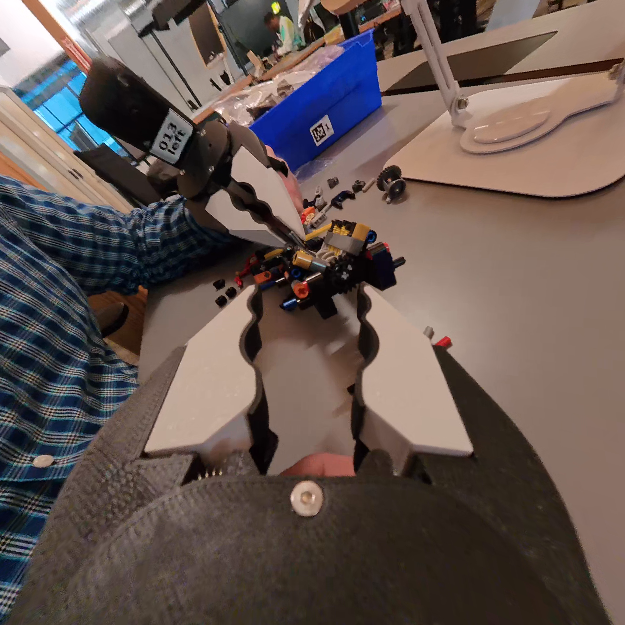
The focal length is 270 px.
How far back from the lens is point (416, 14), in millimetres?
That's 241 millimetres.
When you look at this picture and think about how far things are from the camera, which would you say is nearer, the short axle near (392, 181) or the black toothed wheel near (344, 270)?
I'd say the black toothed wheel.
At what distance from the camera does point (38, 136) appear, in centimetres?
Point (38, 136) sits about 403.2 centimetres away.
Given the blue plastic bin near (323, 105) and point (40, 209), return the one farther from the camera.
That's the blue plastic bin near (323, 105).
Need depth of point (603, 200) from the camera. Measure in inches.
I'd say 7.2 inches.
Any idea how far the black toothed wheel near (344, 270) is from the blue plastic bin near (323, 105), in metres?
Roughly 0.447 metres in a straight line.
